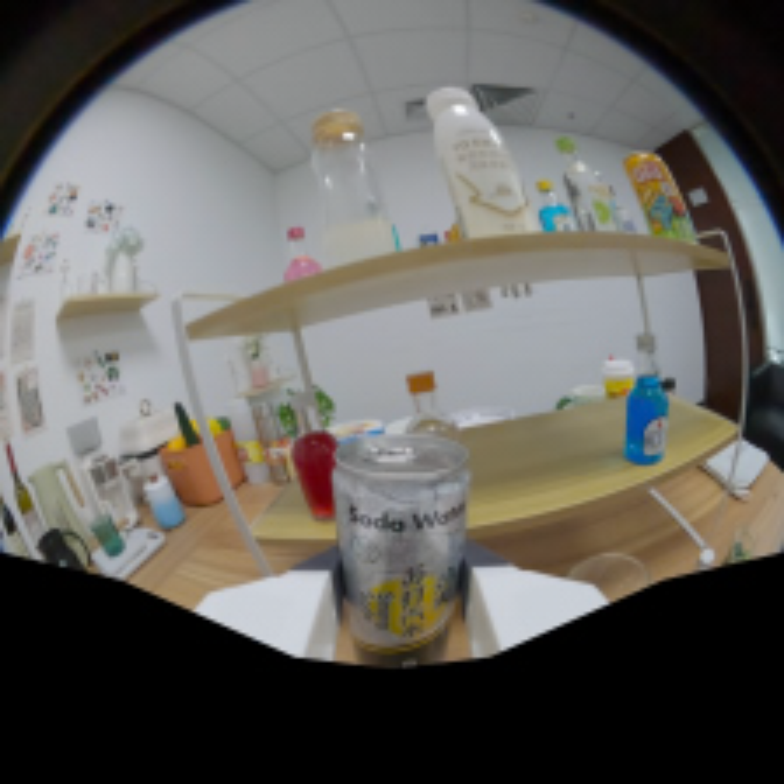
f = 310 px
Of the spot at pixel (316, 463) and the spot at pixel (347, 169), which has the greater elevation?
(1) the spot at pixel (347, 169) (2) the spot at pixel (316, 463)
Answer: (1) the spot at pixel (347, 169)
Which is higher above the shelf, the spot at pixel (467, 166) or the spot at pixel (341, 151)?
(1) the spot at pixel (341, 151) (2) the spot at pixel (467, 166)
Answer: (1) the spot at pixel (341, 151)
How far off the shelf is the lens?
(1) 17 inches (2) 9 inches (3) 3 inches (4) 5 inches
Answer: (4) 5 inches
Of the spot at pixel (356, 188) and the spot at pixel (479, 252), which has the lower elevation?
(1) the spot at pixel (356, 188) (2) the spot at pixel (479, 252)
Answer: (2) the spot at pixel (479, 252)
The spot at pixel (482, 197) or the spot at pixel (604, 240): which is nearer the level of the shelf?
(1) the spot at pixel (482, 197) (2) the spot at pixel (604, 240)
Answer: (2) the spot at pixel (604, 240)
